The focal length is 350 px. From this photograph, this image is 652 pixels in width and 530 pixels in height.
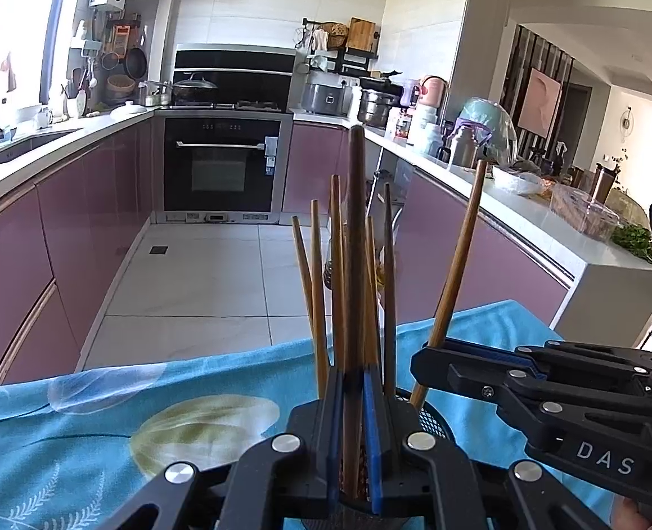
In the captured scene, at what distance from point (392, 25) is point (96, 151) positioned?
2202 mm

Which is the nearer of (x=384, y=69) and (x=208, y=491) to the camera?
(x=208, y=491)

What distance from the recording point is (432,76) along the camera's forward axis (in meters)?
1.49

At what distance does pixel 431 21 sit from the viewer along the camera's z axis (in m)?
1.62

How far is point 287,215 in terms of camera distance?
2464 millimetres

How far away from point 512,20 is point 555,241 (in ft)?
10.85

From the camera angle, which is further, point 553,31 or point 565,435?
point 553,31

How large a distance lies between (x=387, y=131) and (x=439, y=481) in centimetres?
202.2

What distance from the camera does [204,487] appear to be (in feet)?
0.21

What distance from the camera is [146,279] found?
1667mm

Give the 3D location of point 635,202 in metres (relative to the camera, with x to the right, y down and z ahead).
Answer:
(2.071, -0.470, 1.612)

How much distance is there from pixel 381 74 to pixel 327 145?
1.962ft

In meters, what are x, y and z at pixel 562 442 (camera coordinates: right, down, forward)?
(0.070, 0.052, 0.075)

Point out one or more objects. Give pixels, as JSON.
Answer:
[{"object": "blue flowered cloth", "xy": [66, 458]}, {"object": "dark brown chopstick", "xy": [356, 261]}]

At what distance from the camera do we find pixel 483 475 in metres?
0.07

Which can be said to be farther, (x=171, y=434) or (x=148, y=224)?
(x=148, y=224)

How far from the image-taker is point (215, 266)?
6.191ft

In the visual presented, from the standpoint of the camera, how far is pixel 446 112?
1590 millimetres
